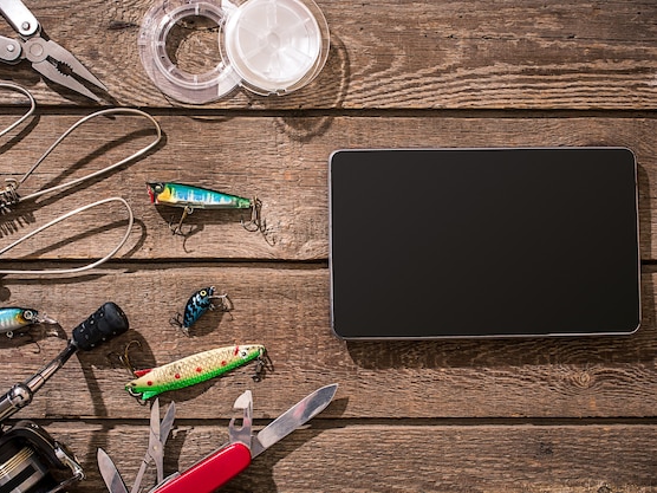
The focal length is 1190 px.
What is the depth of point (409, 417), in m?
0.774
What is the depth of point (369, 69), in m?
0.778
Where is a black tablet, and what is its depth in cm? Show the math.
Pixel: (485, 242)
Edge pixels: (331, 245), (638, 240)
Size in pixels = √((638 - 331)² + (245 - 240)²) = 307 px
Real size ≈ 19.7 cm
Depth = focal length × real size / size in pixels = 1190 × 19.7 / 307 = 76.4 cm
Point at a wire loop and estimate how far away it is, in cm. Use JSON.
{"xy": [11, 188], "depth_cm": 76.3}
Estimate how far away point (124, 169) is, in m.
0.774
